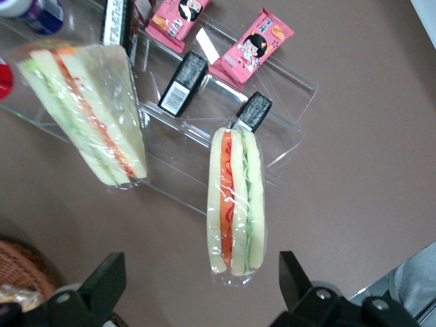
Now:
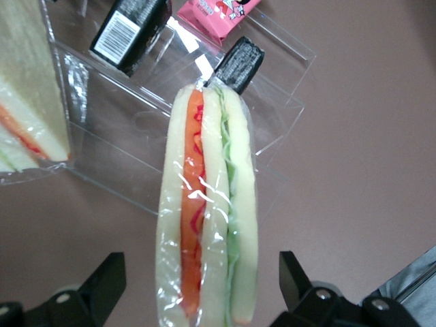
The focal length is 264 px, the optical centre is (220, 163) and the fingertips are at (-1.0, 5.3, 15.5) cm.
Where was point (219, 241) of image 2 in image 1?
[242, 226]
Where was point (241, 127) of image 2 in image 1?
[255, 157]
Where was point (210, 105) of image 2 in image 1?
[235, 142]
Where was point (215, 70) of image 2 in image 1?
[238, 115]
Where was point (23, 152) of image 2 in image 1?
[124, 174]
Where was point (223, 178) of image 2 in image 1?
[244, 190]
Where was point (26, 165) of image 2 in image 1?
[124, 181]
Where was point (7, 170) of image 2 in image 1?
[113, 184]
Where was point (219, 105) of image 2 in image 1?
[241, 143]
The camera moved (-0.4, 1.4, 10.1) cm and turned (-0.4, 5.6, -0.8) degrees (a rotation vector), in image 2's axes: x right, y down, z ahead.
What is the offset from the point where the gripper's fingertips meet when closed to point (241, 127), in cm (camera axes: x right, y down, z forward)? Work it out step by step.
Match in image 1: (255, 157)
Lens distortion: small
Corrected for the turn = (255, 157) rotated by (0.4, -5.6, 0.8) degrees = (229, 156)
Disparity in y = 156 − 127 = 29 px
Pixels from centre = 156 − 163 = -7 px
Depth = (focal length × move down − pixels from centre × move ahead) ÷ disparity = (264 × 1.4 − (-7) × 10.1) ÷ 29 = (369.6 − (-70.7)) ÷ 29 = 440.3 ÷ 29 = 15.2 cm
Right of the camera = (x − centre x) × depth ÷ focal length = (241 − 220) × 15.2 ÷ 264 = 1.2 cm
Down from the camera = (y − centre y) × depth ÷ focal length = (127 − 163) × 15.2 ÷ 264 = -2.1 cm
Offset = (right, down, depth) − fingertips = (1.2, -2.1, 15.2) − (-1.0, 5.3, 15.5) = (2.2, -7.4, -0.3) cm
Between the fingers? no
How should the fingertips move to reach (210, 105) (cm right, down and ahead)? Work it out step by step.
Match in image 1: (235, 142)
Lens distortion: small
Corrected for the turn = (235, 142) rotated by (0.4, -5.6, 0.8) degrees = (209, 140)
Disparity in y = 140 − 105 = 35 px
Pixels from centre = 140 − 163 = -23 px
Depth = (focal length × move down − pixels from centre × move ahead) ÷ disparity = (264 × 1.4 − (-23) × 10.1) ÷ 35 = (369.6 − (-232.3)) ÷ 35 = 601.9 ÷ 35 = 17.2 cm
Right of the camera = (x − centre x) × depth ÷ focal length = (210 − 220) × 17.2 ÷ 264 = -0.7 cm
Down from the camera = (y − centre y) × depth ÷ focal length = (105 − 163) × 17.2 ÷ 264 = -3.8 cm
Offset = (right, down, depth) − fingertips = (-0.7, -3.8, 17.2) − (-1.0, 5.3, 15.5) = (0.3, -9.1, 1.7) cm
Between the fingers? no
